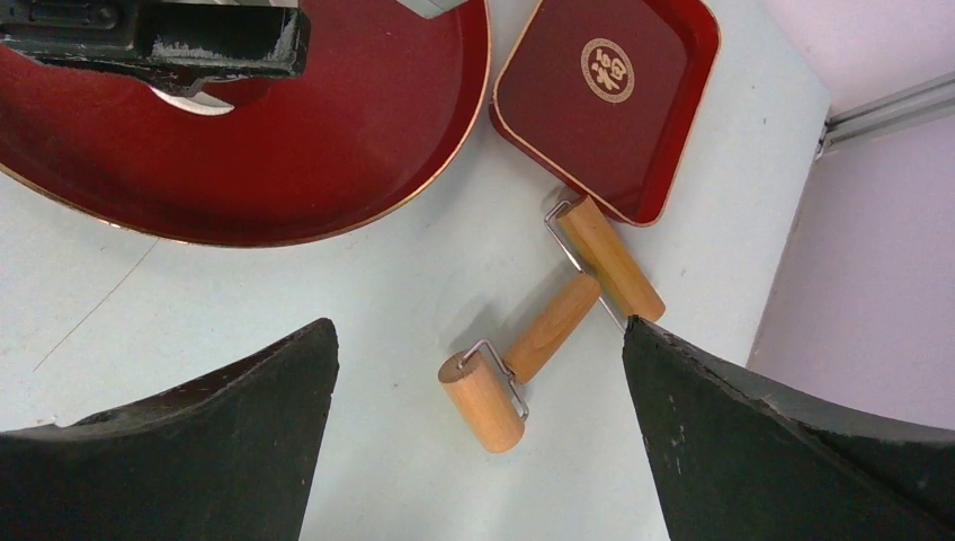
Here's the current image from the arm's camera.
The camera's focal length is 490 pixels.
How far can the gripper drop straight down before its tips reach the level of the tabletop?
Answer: 15.7 cm
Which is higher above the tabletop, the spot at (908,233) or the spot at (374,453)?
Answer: the spot at (908,233)
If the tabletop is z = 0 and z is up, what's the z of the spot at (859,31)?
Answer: 5.0 cm
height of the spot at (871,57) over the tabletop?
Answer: 4.5 cm
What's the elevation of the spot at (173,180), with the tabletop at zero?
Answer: 0.0 cm
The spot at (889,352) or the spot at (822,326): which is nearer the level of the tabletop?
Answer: the spot at (822,326)
